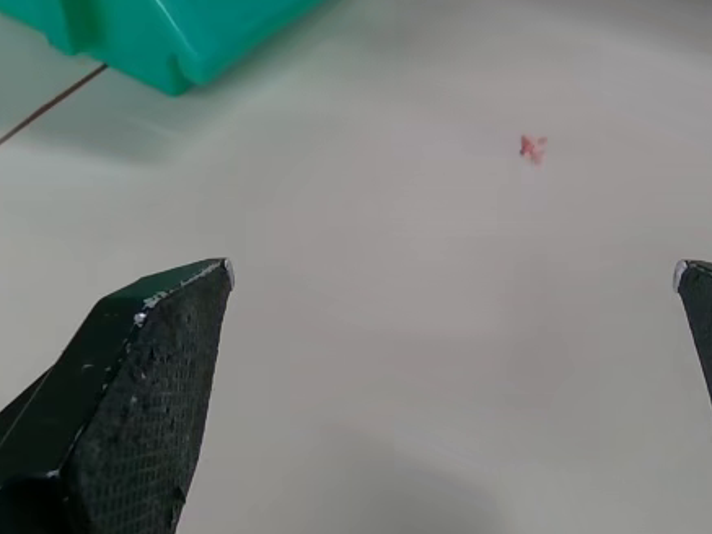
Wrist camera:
**Can you tell me whether point (210,8) or point (202,352) is closer to the camera?**
point (202,352)

**How far is it from point (202,352) over to point (404,443) in centimetres? Just the number.**
5.3

**quick q: point (219,15) farther from cam than point (342,482)?**
yes

**Find the depth of point (404,443). (in centimetres) Just the number.**
12.8

**If I'm looking through this camera, how far away is point (90,38) in centimetres? Just the number.**
18.8

